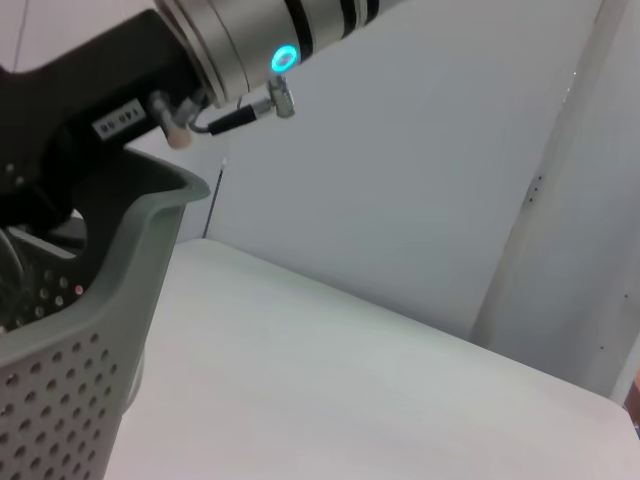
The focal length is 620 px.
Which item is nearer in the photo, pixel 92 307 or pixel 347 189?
pixel 92 307

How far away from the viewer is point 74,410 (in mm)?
224

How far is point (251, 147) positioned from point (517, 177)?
0.340 meters

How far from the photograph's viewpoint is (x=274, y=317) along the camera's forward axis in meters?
0.656

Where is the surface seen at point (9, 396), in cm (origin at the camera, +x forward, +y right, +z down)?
(17.7, -8.8, 4.5)

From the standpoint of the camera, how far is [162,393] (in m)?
0.453

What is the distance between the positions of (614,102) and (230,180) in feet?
1.575

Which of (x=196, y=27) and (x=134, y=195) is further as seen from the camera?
(x=134, y=195)

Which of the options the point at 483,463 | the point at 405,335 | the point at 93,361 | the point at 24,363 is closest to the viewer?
the point at 24,363

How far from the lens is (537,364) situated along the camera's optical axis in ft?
2.618

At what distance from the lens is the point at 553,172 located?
2.484 ft

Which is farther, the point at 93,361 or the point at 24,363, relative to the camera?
the point at 93,361

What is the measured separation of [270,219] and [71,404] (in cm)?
62.5

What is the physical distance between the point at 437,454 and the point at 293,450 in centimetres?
12.5

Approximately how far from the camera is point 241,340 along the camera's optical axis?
22.79 inches

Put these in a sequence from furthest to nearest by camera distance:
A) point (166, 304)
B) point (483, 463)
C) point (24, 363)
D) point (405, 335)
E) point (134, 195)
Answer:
point (405, 335), point (166, 304), point (483, 463), point (134, 195), point (24, 363)

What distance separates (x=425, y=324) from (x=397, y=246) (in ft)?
0.361

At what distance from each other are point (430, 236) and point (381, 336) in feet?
0.546

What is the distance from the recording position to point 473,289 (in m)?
0.796

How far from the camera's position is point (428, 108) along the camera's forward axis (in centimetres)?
77.1

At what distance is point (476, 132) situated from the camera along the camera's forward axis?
76.4cm

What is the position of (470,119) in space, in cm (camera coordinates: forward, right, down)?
(76.3, 18.4, -14.7)

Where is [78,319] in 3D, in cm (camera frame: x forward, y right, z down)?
(19.1, -7.4, 2.5)
